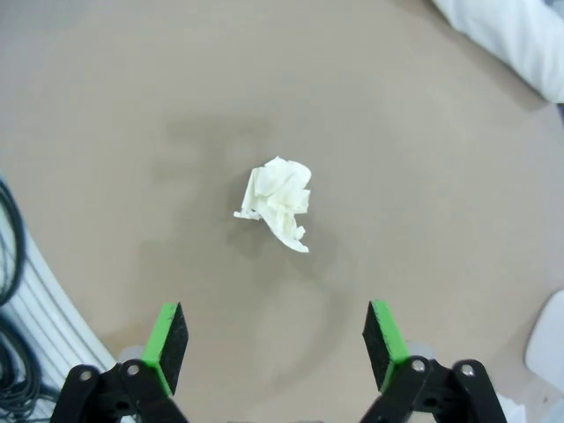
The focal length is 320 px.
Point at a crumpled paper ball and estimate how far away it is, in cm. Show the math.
Pixel: (278, 204)
Opposite edges: (271, 231), (300, 164)
Apparent span = √((300 − 271)² + (231 − 164)²) = 73 px
Physical span ≈ 5.5 cm
Depth = focal length × physical span / apparent span = 320 × 5.5 / 73 = 24.1 cm
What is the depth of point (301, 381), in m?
0.281
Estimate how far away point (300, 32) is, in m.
0.237
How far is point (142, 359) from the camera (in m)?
0.095
